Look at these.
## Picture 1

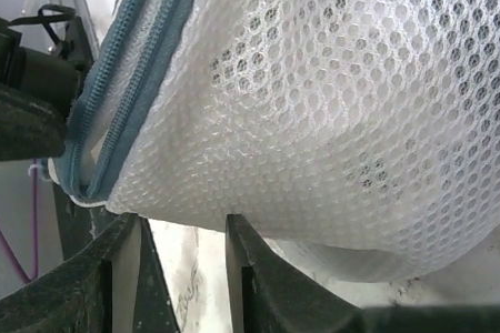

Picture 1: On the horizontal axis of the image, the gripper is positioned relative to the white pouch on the left.
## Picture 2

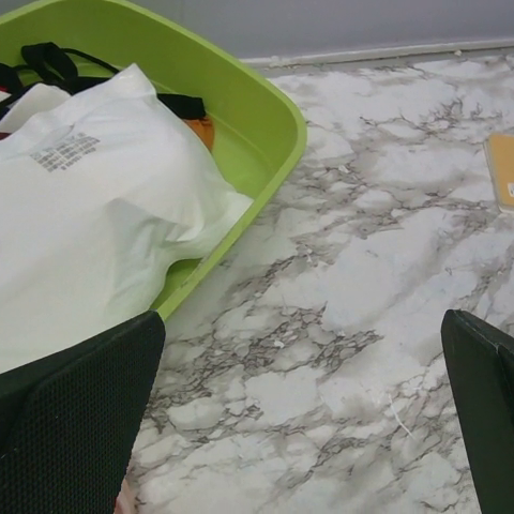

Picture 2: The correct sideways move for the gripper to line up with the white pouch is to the left.
